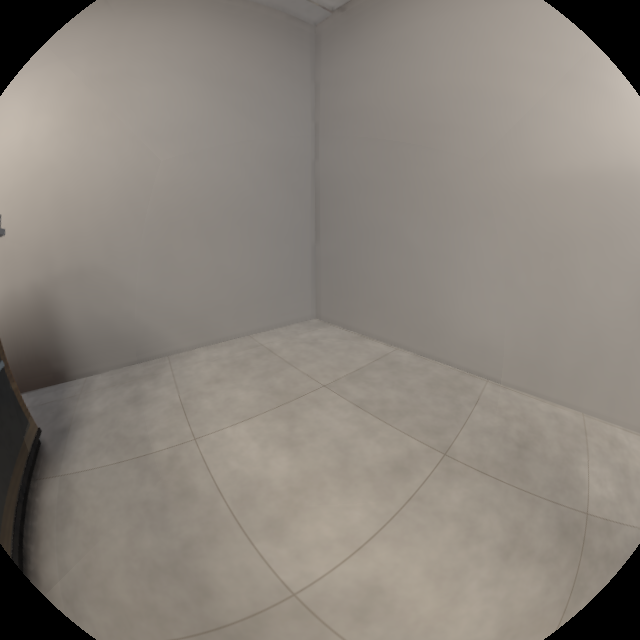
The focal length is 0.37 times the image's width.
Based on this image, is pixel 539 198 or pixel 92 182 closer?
pixel 539 198

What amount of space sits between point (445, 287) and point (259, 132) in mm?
1593

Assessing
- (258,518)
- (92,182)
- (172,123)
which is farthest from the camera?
(172,123)

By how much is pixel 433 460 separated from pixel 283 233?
161.2 centimetres

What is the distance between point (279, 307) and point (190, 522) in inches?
59.41

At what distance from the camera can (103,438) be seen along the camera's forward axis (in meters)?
0.549

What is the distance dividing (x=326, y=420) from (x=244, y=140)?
1.726 m

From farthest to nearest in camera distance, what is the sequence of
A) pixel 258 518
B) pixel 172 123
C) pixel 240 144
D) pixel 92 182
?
pixel 240 144, pixel 172 123, pixel 92 182, pixel 258 518

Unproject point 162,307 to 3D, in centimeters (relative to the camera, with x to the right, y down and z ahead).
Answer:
(-94.5, -7.5, 119.4)

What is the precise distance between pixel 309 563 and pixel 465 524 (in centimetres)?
39.3

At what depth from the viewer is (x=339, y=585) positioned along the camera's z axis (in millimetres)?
258

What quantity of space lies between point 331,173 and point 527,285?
1471mm

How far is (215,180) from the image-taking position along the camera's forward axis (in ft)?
3.927

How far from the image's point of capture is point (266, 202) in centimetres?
146.8

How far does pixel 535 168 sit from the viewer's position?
1.859ft

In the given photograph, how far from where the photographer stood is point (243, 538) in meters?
0.363

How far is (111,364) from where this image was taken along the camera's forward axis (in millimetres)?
1017

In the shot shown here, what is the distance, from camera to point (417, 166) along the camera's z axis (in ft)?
3.381

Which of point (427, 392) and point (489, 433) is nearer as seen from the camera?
point (489, 433)

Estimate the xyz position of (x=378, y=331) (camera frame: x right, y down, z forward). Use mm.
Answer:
(386, 76, 1520)

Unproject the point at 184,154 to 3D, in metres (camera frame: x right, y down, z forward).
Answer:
(-0.822, -1.004, 1.011)

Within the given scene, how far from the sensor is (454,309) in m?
1.087
